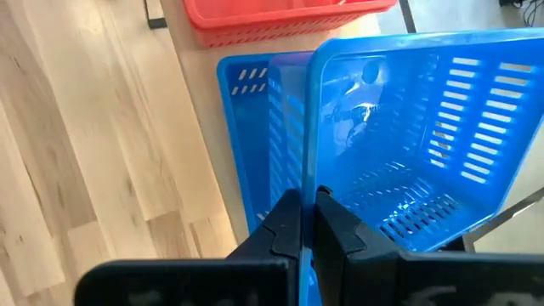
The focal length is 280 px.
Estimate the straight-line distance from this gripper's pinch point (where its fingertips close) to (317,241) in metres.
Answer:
0.026

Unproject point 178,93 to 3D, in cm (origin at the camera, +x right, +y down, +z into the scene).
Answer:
(-12.0, -7.5, 33.7)

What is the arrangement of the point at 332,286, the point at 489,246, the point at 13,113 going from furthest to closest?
the point at 489,246, the point at 13,113, the point at 332,286

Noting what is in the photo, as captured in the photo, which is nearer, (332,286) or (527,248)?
(332,286)

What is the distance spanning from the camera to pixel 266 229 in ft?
0.235

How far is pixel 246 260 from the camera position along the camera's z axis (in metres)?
0.035

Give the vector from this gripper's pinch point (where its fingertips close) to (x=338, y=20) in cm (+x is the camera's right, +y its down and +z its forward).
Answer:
(4.1, -12.8, 11.6)

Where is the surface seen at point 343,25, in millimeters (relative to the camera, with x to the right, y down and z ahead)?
(60, -115, 245)

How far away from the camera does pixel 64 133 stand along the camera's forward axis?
289mm

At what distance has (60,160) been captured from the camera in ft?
0.940

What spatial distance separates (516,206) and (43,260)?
8.486 feet

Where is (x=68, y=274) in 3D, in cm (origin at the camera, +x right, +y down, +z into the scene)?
(-21.6, 12.4, 28.3)

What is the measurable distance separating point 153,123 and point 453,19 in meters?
2.255

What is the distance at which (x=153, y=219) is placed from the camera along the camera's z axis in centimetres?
31.8

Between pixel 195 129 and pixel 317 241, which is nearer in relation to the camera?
pixel 317 241

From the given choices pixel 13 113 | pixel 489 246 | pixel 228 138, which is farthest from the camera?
pixel 489 246

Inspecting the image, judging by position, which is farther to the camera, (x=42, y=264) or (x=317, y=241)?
(x=42, y=264)

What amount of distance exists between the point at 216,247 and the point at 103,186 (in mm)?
147

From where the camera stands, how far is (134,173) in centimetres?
31.3

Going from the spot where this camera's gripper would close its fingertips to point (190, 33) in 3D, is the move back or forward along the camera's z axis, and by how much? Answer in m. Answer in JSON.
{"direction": "forward", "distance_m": 0.093}

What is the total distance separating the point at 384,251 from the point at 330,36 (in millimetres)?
231

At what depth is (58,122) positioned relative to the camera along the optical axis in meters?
0.287

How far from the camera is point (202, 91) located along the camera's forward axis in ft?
0.669

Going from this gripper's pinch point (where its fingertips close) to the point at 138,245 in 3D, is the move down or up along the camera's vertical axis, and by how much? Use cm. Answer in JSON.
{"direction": "down", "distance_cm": 8.4}

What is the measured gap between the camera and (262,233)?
2.74 inches

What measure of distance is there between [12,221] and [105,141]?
11.2 centimetres

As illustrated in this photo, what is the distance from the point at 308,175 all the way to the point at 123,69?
0.311 meters
